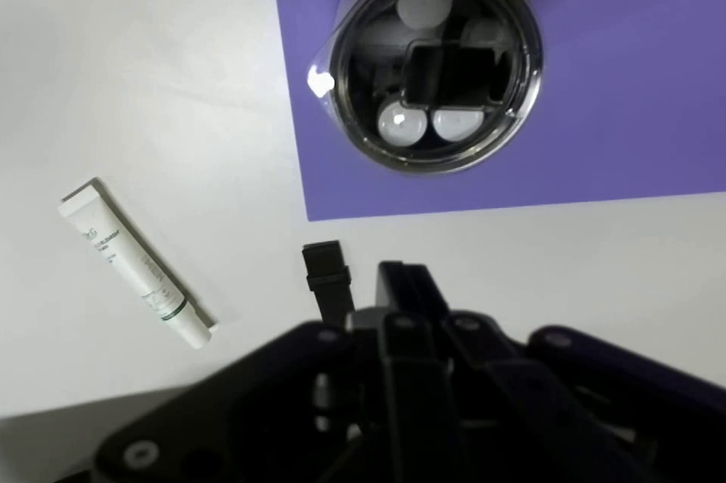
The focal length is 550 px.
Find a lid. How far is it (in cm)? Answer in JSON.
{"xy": [374, 133], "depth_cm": 23.8}
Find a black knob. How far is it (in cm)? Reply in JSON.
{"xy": [453, 76], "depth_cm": 22.3}
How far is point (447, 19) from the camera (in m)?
0.22
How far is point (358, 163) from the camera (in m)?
0.35
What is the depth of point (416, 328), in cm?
12.5
